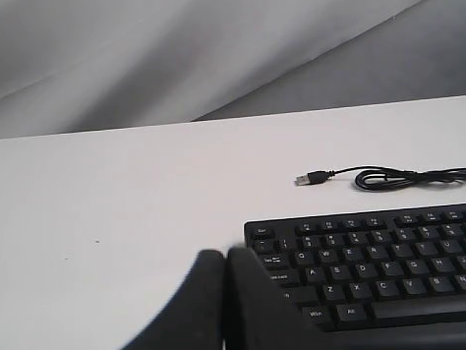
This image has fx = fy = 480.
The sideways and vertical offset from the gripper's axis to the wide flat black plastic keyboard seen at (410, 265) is 141mm to the right and 122mm down.
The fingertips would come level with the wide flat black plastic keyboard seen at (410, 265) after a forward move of 220mm.
